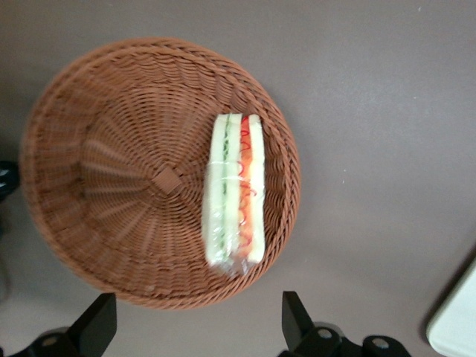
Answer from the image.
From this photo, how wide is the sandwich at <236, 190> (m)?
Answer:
0.055 m
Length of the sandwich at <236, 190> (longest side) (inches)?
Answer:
6.0 in
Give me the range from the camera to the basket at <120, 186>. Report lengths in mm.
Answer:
343 mm
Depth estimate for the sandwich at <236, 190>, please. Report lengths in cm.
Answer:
25.2 cm
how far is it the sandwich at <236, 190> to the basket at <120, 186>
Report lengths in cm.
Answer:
16.7 cm
